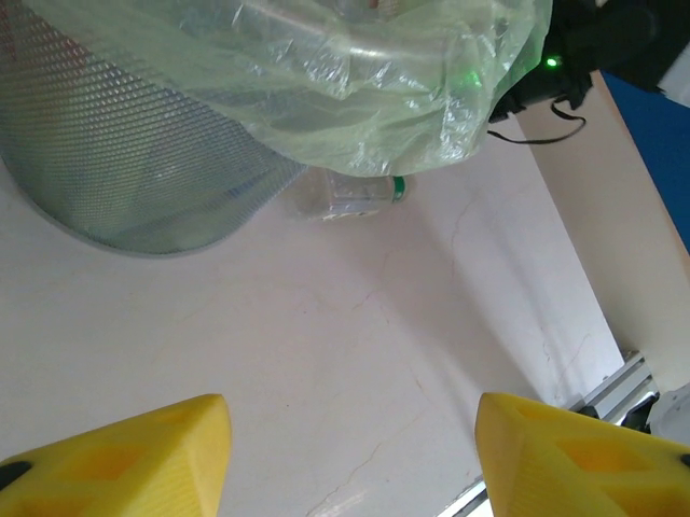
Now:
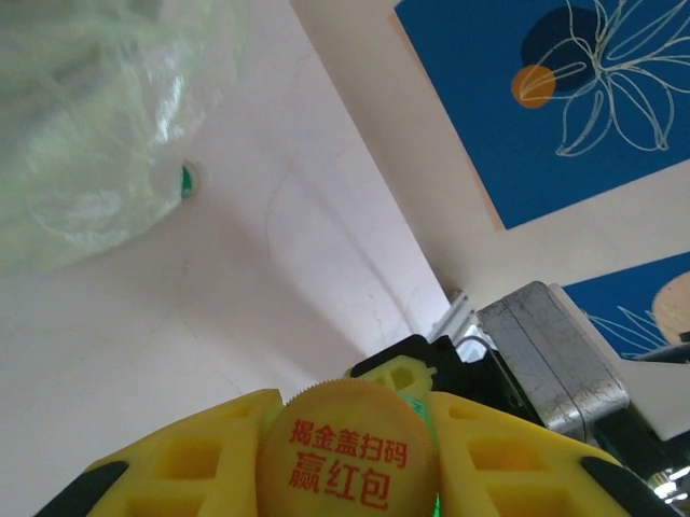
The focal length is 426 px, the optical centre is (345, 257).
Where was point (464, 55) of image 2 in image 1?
[670, 102]
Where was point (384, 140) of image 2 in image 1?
[564, 185]
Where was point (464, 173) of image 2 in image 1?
[655, 224]
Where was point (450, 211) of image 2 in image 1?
[633, 263]
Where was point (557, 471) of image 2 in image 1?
on the gripper
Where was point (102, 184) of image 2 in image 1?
[471, 108]
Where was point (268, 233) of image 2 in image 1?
[454, 248]
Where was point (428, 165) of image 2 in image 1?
[612, 213]
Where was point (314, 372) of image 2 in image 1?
[482, 385]
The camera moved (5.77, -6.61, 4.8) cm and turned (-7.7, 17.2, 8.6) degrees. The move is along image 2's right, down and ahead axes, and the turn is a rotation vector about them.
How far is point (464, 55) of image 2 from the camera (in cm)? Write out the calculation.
Match in image 1: (670, 102)
Lens distortion: small
Without the rotation = (670, 102) rotated by (7.7, -17.2, -8.6) degrees = (488, 29)
Disparity in y = 29 - 55 = -26 px
Pixels from centre = 29 - 257 = -228 px
Depth = (focal length * move down - pixels from centre * move ahead) / disparity = (426 * (-6.61) - (-228) * 4.8) / (-26) = (-2815.86 - (-1094.4)) / (-26) = -1721.46 / (-26) = 66.2 cm
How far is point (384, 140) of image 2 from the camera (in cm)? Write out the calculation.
Match in image 1: (564, 185)
Lens distortion: small
Without the rotation = (564, 185) rotated by (7.7, -17.2, -8.6) degrees = (409, 113)
Disparity in y = 113 - 140 = -27 px
Pixels from centre = 113 - 257 = -144 px
Depth = (focal length * move down - pixels from centre * move ahead) / disparity = (426 * (-6.61) - (-144) * 4.8) / (-27) = (-2815.86 - (-691.2)) / (-27) = -2124.66 / (-27) = 78.7 cm
